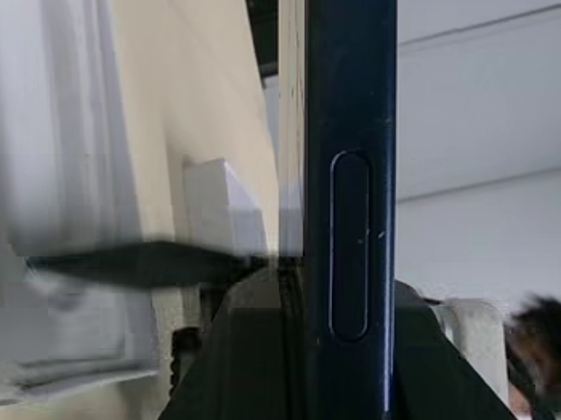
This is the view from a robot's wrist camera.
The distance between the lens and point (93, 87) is 25 cm.
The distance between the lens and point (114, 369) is 22 cm.
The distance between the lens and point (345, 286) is 6 cm.
